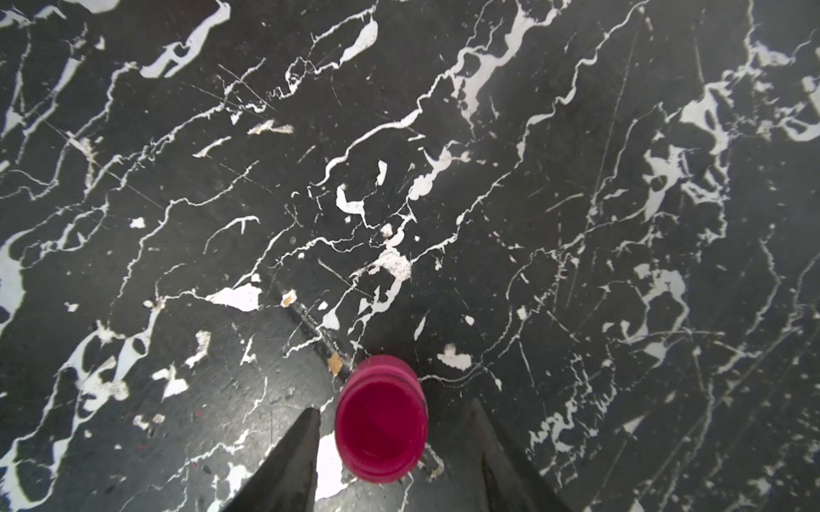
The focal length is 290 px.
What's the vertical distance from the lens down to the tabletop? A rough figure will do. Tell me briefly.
The camera is at 13cm.
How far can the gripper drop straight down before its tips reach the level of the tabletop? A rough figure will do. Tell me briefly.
I'd estimate 3cm.
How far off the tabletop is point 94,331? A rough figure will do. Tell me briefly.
It's 0cm up.
